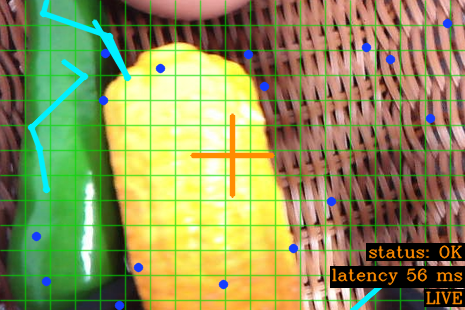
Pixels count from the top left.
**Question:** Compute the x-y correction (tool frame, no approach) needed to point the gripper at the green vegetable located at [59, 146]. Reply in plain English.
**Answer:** I'd say 6 centimeters to the left and 4 centimeters up.

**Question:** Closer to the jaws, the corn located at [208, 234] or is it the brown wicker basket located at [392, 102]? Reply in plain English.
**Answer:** Go with the corn.

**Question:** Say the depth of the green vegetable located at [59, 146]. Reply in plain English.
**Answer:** Roughly 11 centimeters.

